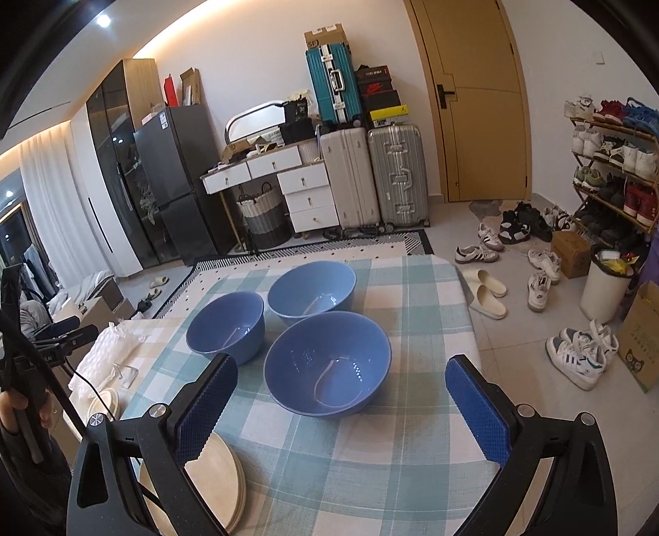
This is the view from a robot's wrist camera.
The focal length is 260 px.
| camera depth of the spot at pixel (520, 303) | 103cm |
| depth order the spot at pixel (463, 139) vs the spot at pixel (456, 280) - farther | the spot at pixel (463, 139) |
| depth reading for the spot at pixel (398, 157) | 169cm |
